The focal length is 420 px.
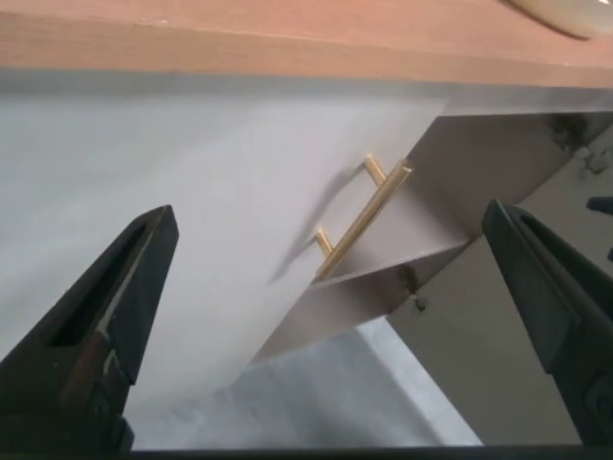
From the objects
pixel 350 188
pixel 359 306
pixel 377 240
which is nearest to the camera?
pixel 350 188

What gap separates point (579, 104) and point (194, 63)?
425mm

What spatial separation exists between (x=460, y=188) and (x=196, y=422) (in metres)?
0.638

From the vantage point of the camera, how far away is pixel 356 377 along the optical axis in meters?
0.944

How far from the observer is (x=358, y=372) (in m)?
0.952

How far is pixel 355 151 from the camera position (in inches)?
10.23

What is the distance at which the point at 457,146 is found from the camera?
70.5cm

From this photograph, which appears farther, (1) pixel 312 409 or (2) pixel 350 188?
(1) pixel 312 409

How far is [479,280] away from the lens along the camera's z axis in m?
0.721

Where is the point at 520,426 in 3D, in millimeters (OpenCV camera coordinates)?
(390, 358, 751)

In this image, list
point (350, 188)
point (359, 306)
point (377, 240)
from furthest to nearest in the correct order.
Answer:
point (359, 306) → point (377, 240) → point (350, 188)

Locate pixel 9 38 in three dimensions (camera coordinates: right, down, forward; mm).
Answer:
(-69, -45, 96)

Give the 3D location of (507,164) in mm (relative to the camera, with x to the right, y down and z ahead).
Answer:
(308, -101, 639)

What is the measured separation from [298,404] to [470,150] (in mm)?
597

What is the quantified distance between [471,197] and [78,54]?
683 millimetres

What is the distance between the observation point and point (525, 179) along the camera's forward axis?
622 millimetres

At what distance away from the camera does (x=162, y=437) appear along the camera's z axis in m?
0.728

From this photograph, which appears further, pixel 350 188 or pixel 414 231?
pixel 414 231

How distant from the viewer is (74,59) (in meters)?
0.107

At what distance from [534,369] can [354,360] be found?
0.389 m

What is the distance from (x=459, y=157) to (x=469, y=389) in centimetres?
44.7

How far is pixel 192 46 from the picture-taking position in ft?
0.403
